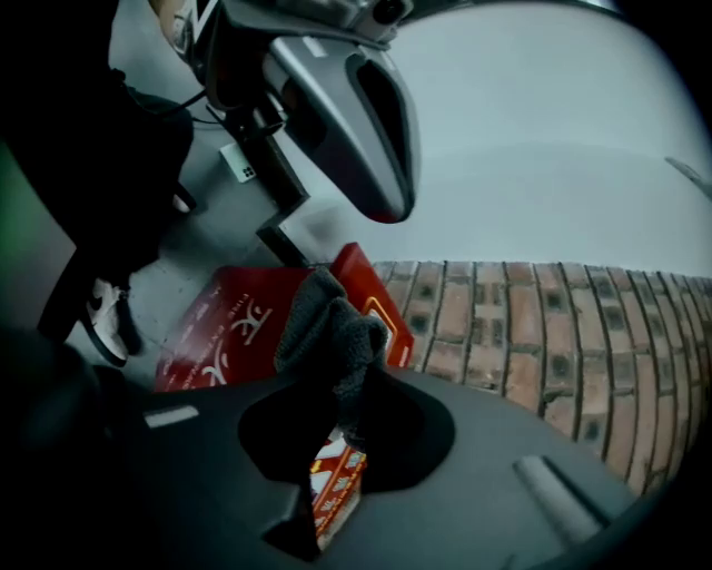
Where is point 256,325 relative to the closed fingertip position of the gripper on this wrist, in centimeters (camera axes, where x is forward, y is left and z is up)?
(3.9, 8.7, 1.0)

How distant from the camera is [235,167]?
470mm

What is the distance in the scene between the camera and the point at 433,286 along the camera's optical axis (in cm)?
31.6

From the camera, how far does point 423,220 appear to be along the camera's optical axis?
31.6 centimetres

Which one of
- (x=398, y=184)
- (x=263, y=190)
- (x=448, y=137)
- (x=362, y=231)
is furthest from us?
(x=263, y=190)

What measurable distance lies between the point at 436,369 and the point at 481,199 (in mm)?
298

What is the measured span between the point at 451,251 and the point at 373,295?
0.260 metres

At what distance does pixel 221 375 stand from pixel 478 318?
344 mm

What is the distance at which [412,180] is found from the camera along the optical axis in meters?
0.081

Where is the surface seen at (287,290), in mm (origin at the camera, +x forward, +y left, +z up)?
(168, 70, -10)

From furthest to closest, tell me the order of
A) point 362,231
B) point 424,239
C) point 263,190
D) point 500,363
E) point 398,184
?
point 263,190, point 362,231, point 424,239, point 500,363, point 398,184

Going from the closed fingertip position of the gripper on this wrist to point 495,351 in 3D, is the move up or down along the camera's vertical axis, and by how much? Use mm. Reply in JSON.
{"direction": "down", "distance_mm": 49}

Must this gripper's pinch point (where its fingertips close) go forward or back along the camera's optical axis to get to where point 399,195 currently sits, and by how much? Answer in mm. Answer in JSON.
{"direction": "back", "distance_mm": 29}

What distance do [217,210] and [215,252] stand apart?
0.470 feet

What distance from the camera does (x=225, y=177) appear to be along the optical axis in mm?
457

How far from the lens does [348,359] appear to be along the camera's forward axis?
9.7 centimetres

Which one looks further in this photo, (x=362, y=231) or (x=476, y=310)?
(x=362, y=231)

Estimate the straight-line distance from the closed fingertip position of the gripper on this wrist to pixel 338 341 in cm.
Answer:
1.5

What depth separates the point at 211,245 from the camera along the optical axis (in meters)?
0.462

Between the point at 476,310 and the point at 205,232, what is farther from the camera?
the point at 205,232

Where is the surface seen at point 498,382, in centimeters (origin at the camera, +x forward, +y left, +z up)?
(16.3, -19.2, -13.6)

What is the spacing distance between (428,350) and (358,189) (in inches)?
10.08

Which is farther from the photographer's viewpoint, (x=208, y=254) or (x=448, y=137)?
(x=208, y=254)

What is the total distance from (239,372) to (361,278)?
0.418 feet

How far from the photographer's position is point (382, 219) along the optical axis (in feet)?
0.293

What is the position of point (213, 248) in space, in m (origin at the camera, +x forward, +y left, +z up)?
(0.466, 0.479, 0.107)

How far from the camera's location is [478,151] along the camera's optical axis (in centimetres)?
20.6
